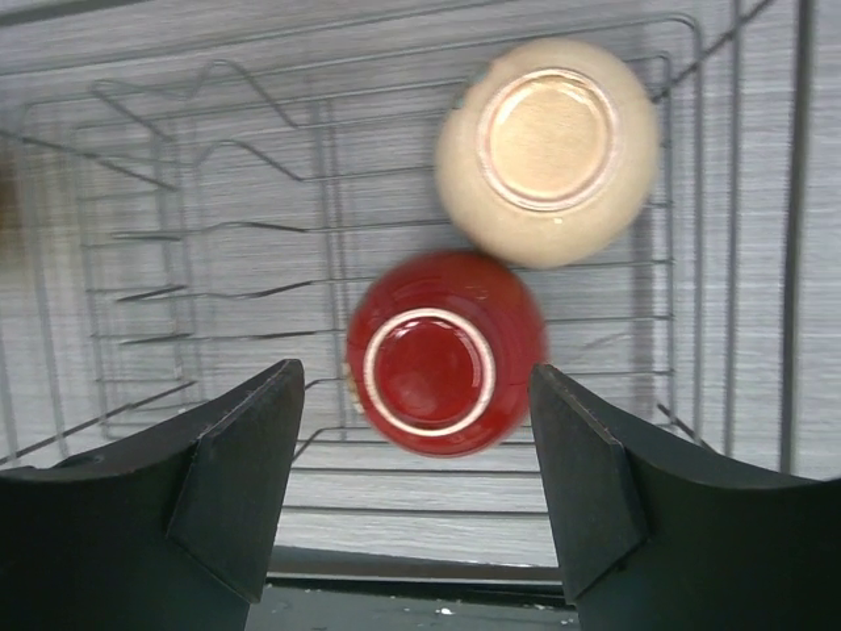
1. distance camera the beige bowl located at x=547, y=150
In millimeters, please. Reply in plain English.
In camera coordinates, the beige bowl located at x=547, y=150 has a depth of 219 mm.
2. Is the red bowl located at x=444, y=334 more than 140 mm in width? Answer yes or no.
no
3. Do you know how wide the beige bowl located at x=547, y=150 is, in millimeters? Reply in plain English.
The beige bowl located at x=547, y=150 is approximately 100 mm in width.
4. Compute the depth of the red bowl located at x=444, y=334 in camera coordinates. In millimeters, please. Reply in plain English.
The camera sees the red bowl located at x=444, y=334 at a depth of 231 mm.
